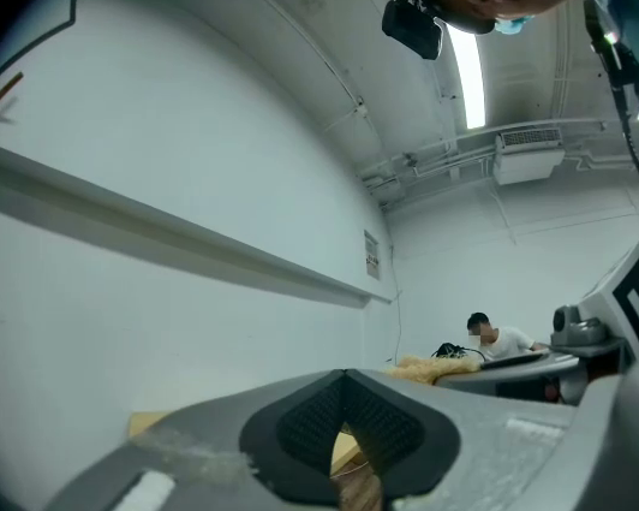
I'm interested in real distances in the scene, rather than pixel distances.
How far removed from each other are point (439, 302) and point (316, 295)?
1.54 m

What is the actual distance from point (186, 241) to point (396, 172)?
2.38 meters

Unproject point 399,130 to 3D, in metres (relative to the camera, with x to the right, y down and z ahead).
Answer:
(0.833, -1.392, 1.698)

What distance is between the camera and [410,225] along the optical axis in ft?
7.75

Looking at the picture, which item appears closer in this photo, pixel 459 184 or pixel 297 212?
pixel 297 212

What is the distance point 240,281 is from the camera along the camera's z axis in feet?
2.93

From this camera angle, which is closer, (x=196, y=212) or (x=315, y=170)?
(x=196, y=212)

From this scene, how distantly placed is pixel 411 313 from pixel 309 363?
1.51m

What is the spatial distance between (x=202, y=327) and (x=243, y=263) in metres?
0.37

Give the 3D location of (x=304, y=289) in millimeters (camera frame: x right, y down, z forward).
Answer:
(-104, 228, 1222)

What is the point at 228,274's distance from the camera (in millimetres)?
851

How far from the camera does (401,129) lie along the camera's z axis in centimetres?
168.2

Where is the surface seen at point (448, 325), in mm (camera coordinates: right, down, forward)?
(1466, 773, 1672)

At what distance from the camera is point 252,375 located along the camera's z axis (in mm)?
785

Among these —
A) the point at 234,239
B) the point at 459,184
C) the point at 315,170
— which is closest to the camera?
the point at 234,239

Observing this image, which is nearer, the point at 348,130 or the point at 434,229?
the point at 348,130

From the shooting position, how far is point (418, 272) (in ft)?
6.89

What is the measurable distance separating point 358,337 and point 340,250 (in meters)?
0.86

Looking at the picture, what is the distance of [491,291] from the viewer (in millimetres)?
1487

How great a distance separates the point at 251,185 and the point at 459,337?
7.741 feet

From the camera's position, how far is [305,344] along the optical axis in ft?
3.62

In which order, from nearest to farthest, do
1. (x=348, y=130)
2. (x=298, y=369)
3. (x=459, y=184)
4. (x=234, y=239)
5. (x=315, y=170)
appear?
(x=234, y=239) < (x=298, y=369) < (x=315, y=170) < (x=348, y=130) < (x=459, y=184)

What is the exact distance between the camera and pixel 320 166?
4.732 feet
